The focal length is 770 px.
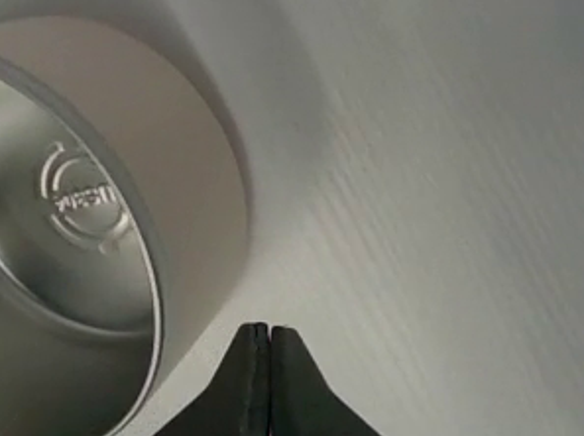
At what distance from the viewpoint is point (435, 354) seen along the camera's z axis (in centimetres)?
23.4

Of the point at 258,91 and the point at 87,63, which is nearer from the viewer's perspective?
the point at 87,63

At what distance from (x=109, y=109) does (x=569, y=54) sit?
0.11 metres

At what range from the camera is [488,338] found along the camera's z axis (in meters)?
0.23

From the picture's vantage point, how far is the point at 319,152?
0.727ft

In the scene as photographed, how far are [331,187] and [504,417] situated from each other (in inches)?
3.47

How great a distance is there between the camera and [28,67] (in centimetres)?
17.4

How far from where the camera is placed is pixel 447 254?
220 mm

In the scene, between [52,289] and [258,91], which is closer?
[258,91]

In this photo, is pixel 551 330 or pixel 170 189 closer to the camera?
pixel 170 189

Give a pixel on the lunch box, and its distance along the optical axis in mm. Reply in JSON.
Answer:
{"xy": [14, 236], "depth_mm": 268}

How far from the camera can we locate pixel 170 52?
0.23 metres

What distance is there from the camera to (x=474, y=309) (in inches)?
8.82

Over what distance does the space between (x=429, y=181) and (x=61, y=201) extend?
0.12 meters

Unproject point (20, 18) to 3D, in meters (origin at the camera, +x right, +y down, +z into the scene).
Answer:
(-0.084, -0.062, 0.238)

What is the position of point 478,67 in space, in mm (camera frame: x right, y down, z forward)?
(48, -38, 199)

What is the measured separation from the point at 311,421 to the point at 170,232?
9.4cm

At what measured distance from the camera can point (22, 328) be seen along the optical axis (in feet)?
0.84
